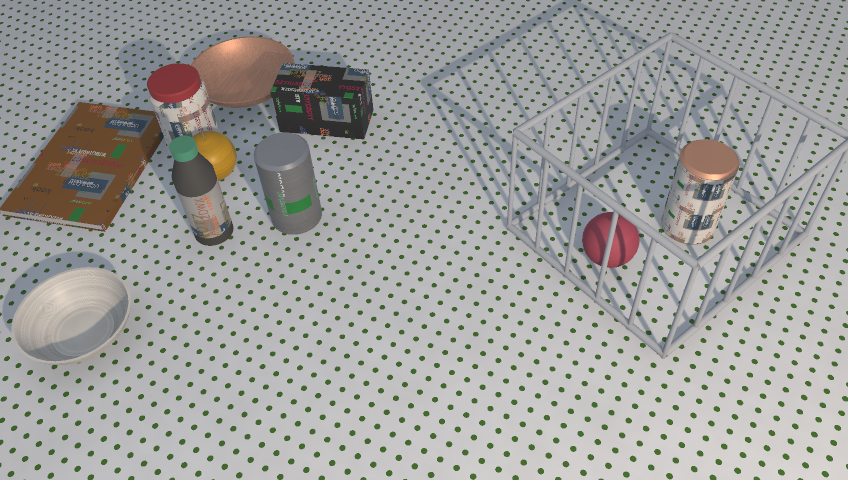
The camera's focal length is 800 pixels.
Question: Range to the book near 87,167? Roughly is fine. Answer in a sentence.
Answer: I'd estimate 109 cm.

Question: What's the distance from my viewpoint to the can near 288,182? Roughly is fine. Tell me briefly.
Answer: 94 cm or so.

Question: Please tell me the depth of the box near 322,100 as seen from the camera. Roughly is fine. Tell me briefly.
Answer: About 108 cm from the camera.

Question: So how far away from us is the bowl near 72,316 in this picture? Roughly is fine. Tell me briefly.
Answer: 94 cm, roughly.

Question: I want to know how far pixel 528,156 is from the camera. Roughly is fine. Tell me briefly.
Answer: Looks like 109 cm.

